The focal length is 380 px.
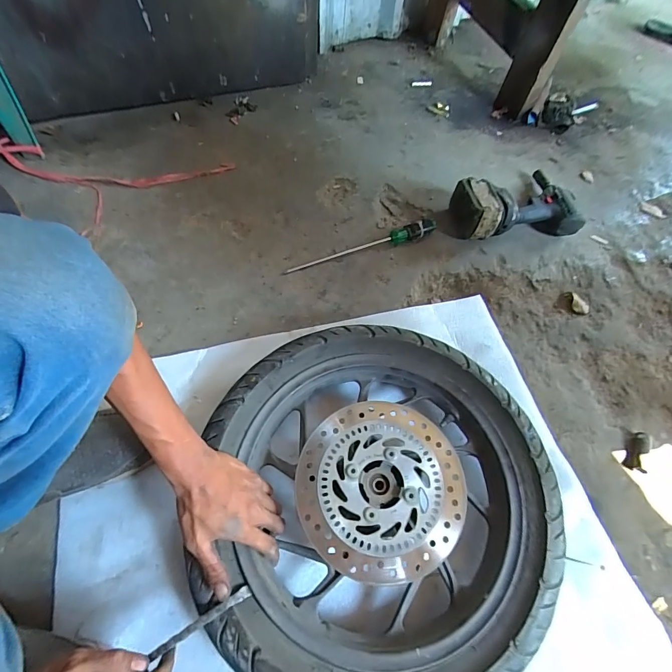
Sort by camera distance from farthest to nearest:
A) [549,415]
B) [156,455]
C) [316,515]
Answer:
[549,415] > [316,515] > [156,455]

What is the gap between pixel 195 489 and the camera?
0.437m

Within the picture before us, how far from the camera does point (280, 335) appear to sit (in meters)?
0.674

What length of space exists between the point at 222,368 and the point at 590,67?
1372mm

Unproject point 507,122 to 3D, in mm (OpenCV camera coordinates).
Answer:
(453, -563, 1007)

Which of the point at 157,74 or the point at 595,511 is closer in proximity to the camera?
the point at 595,511

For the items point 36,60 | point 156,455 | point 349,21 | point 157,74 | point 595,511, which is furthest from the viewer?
point 349,21

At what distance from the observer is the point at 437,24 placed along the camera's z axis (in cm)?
106.6

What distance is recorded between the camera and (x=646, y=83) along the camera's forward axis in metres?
1.143

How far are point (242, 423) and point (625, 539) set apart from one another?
23.49 inches

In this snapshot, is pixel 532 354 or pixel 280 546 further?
pixel 532 354

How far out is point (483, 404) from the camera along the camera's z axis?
56.0 cm

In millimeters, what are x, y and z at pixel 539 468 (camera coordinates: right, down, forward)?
(273, 178, 513)

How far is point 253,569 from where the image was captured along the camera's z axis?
0.455 metres

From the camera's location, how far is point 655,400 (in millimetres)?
695

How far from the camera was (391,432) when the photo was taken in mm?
518

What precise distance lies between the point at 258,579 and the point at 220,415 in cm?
20.4

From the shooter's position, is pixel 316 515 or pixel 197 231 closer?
pixel 316 515

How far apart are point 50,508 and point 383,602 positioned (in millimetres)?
467

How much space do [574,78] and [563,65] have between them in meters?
0.052

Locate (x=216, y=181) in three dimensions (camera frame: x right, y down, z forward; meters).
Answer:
(-0.272, -0.352, 0.871)

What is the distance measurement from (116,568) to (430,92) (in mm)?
1251

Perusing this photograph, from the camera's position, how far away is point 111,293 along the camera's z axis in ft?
0.825
